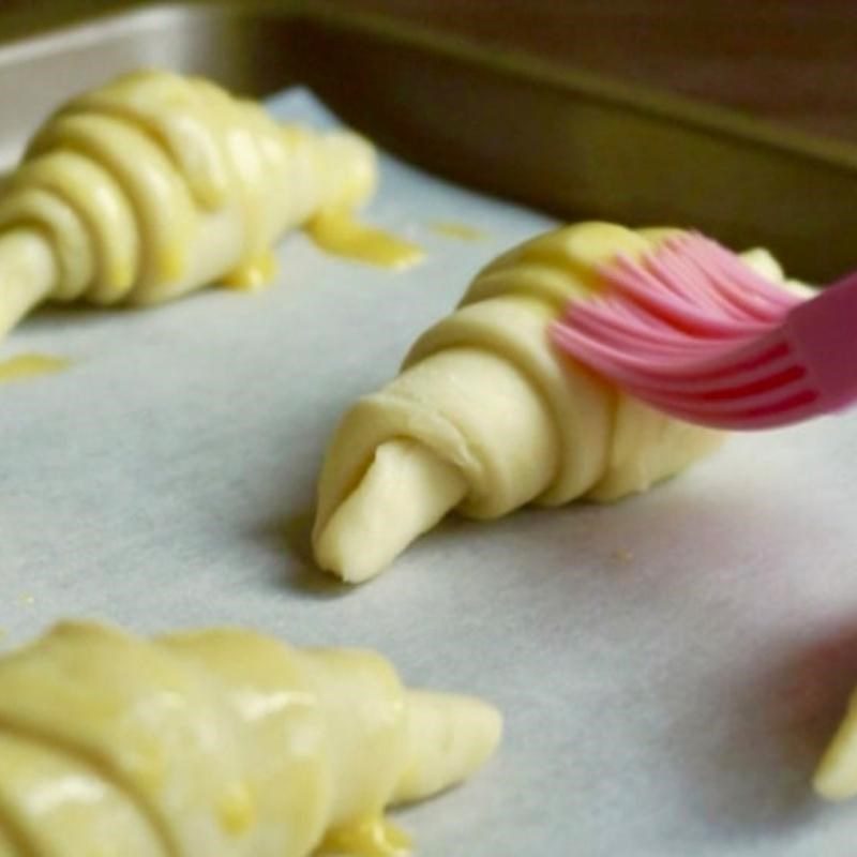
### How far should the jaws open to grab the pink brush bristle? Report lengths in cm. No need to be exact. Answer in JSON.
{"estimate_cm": 3}

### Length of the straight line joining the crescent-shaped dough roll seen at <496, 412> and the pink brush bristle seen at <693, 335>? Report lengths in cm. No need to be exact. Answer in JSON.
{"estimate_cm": 4}

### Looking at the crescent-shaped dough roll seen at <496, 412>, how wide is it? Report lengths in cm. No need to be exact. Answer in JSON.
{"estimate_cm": 4}

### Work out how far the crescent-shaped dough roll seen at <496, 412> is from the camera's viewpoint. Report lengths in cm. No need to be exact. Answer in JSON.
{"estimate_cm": 45}

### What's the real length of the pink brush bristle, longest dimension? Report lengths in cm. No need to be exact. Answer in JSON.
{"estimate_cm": 4}

